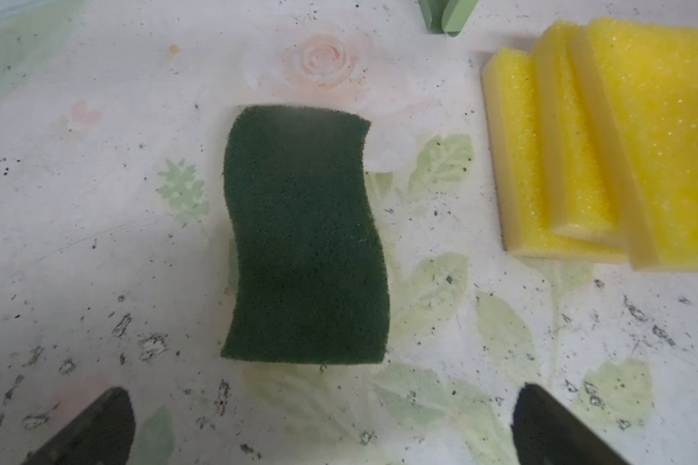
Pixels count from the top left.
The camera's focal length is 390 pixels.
Hand placement for shoving the yellow sponge at (x=694, y=180) away from the gripper: left or right side of it, from the camera's view?
[A] right
[B] left
Answer: [B] left
Which side of the gripper, from the camera's view, would an incorrect description put the yellow sponge at (x=694, y=180) on, right or left?
[A] right
[B] left
Answer: [B] left
If the gripper ignored the item closer to the image's top edge, which of the dark-green sponge at (x=314, y=296) or the yellow sponge at (x=694, y=180) would it pick?
[A] the dark-green sponge
[B] the yellow sponge
Answer: [A] the dark-green sponge
